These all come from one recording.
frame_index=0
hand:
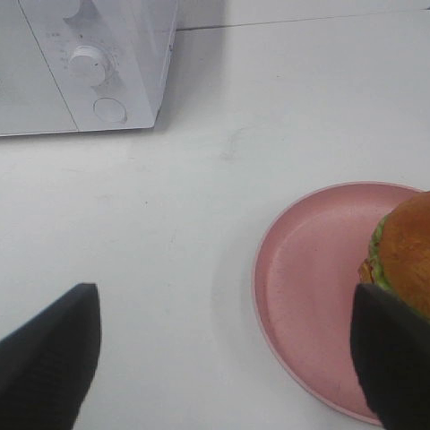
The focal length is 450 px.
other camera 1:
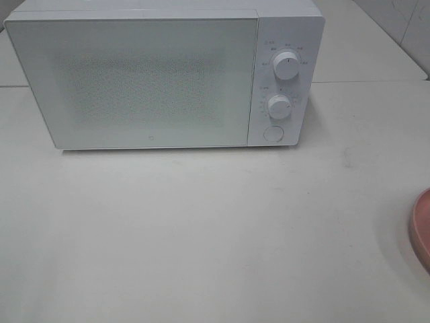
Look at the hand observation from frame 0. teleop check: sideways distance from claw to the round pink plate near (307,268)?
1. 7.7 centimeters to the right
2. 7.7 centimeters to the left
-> 1
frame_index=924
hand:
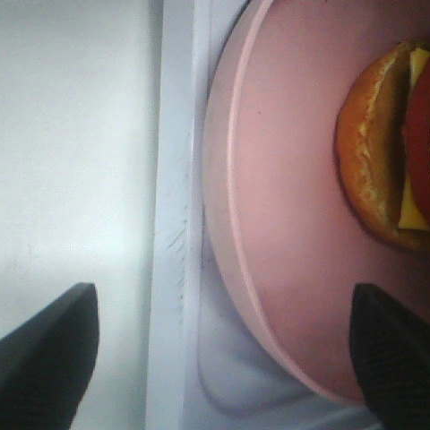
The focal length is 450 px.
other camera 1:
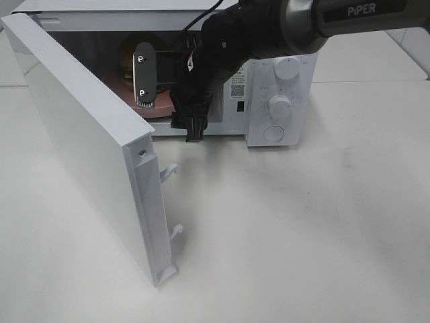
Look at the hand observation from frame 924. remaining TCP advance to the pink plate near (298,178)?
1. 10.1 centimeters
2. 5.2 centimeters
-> 1
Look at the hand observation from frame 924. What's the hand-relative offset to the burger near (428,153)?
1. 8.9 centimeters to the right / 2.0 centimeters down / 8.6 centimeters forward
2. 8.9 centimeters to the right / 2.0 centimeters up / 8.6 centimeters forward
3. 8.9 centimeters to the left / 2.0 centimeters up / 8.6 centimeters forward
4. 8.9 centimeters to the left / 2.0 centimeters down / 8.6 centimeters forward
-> 2
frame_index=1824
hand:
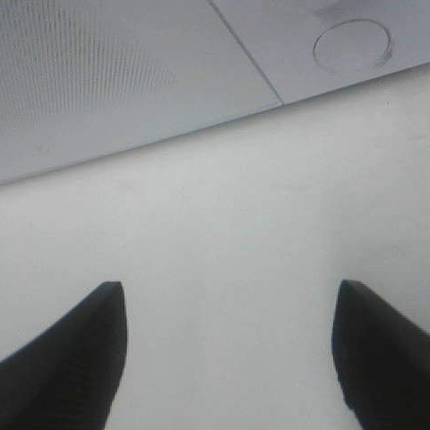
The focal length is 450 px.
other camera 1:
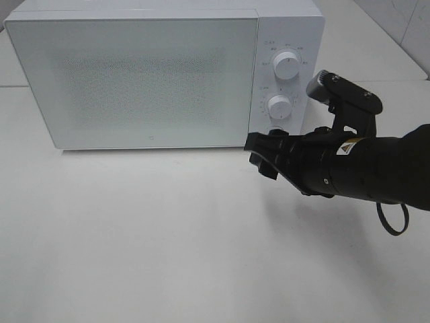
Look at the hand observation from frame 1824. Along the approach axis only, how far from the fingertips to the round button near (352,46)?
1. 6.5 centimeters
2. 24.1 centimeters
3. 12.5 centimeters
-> 3
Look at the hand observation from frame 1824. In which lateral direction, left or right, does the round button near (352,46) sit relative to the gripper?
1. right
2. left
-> 1
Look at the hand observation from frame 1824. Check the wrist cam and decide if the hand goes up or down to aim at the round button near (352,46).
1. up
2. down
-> 1
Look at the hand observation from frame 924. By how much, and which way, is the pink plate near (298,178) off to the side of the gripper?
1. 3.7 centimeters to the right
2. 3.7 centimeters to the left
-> 1
